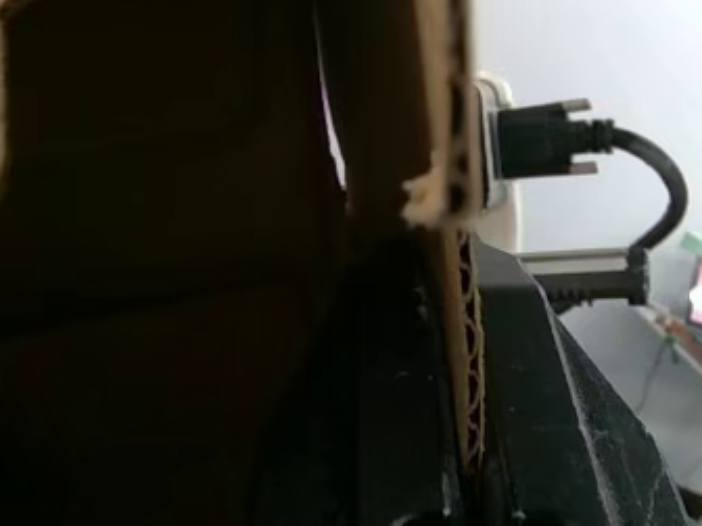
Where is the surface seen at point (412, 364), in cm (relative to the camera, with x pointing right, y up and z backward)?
(0.5, -0.8, -7.0)

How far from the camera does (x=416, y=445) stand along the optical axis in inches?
2.54

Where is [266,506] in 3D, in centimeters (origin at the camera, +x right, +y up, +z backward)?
(-0.6, -1.8, -6.3)

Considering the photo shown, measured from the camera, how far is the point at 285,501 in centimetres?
6.3

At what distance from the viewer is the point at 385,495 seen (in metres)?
0.062

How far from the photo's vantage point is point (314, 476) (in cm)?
6.4

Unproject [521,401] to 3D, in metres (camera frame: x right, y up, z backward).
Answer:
(0.014, -0.011, -0.067)

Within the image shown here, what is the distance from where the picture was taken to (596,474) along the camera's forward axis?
0.207 feet

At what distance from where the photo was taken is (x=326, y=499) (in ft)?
0.206

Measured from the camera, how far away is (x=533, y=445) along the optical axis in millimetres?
64

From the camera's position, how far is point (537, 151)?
0.723 feet

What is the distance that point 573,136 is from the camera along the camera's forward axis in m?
0.227

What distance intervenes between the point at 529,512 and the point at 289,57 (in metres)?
0.076
